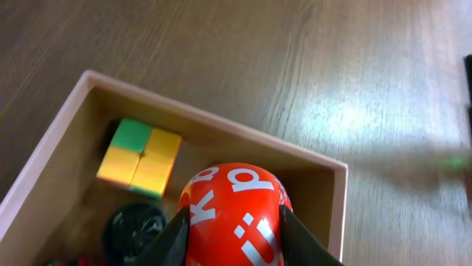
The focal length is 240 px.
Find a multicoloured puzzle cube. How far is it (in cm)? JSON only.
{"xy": [136, 165], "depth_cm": 18.6}
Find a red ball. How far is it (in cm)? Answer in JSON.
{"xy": [233, 194], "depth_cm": 8.3}
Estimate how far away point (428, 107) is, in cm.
37.5
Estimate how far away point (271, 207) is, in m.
0.09
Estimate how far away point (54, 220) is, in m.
0.17
